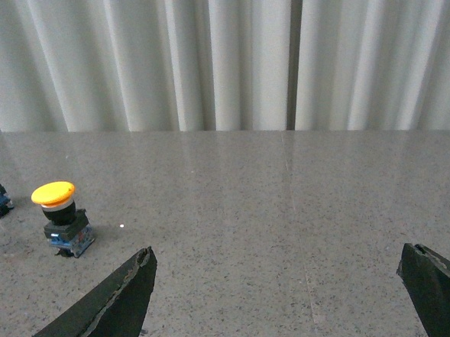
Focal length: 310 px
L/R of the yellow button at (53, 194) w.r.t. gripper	left
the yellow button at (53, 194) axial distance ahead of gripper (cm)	18.3
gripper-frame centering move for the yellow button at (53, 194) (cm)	left: 20.1, down: 8.9
